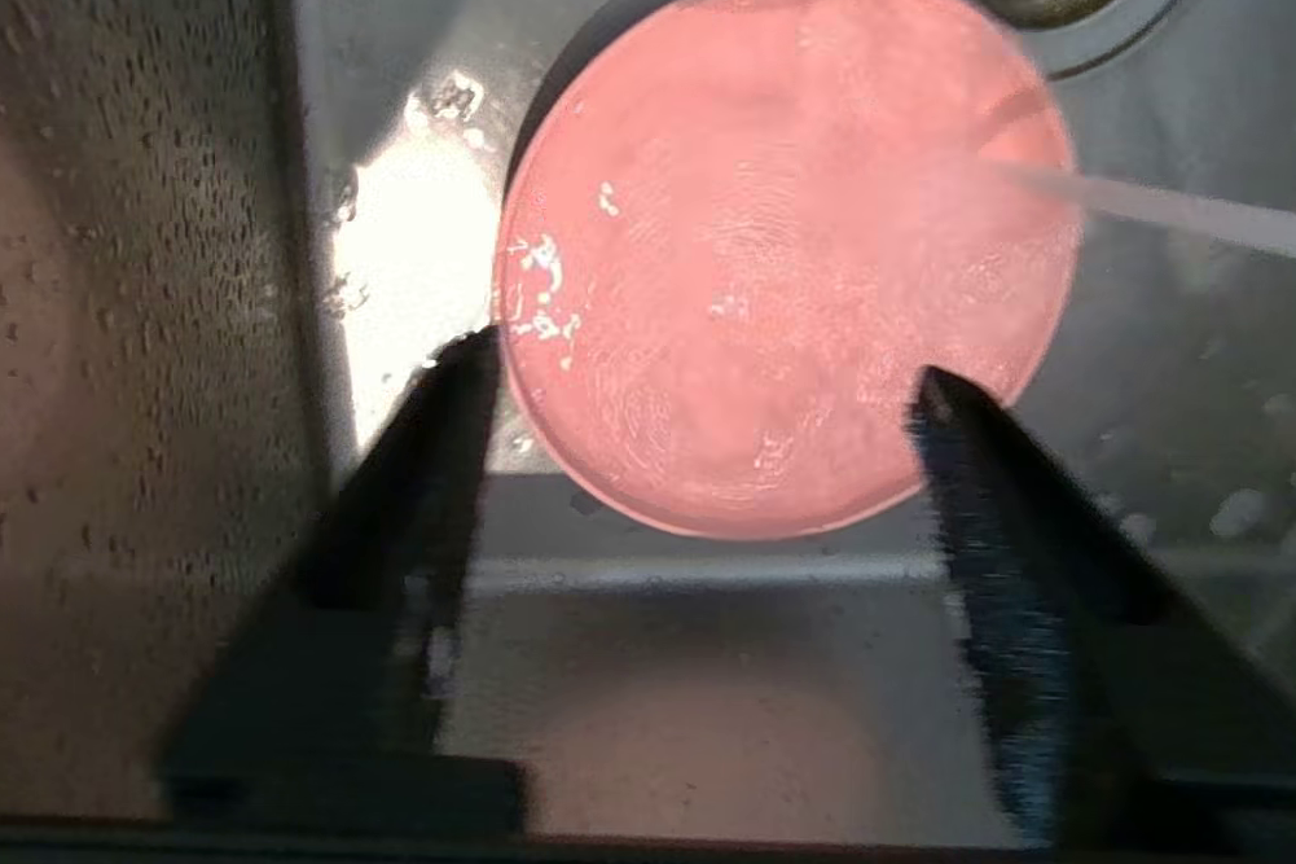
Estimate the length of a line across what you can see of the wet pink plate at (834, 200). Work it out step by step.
Actual size ~ 19.4 cm
Opposite edges: (557, 460), (1007, 39)
Size in the image = sqrt((1007 - 557)**2 + (460 - 39)**2) = 616 px
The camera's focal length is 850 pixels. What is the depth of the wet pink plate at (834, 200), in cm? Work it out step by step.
Depth = focal length * actual size / size in the image = 850 * 19.4 / 616 = 26.8 cm
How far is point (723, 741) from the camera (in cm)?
29.9
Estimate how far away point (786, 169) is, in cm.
27.1
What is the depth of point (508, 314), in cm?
26.4
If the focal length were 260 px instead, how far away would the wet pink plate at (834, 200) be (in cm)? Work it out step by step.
Depth = focal length * actual size / size in the image = 260 * 19.4 / 616 = 8.2 cm
